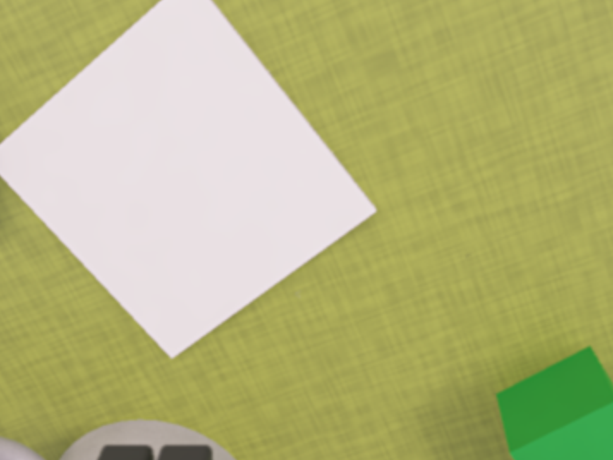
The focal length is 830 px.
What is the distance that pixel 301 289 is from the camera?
27.2 centimetres

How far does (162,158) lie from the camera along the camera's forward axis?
0.259m

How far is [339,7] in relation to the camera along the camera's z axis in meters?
0.242

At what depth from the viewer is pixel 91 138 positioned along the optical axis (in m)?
0.259

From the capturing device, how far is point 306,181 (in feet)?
0.843

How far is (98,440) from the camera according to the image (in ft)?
0.941

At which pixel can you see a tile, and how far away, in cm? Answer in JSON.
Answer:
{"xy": [181, 172], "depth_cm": 26.0}

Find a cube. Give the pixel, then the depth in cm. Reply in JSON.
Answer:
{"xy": [577, 441], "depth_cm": 24.1}

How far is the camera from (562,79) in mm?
243

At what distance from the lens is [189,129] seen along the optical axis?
0.255 meters
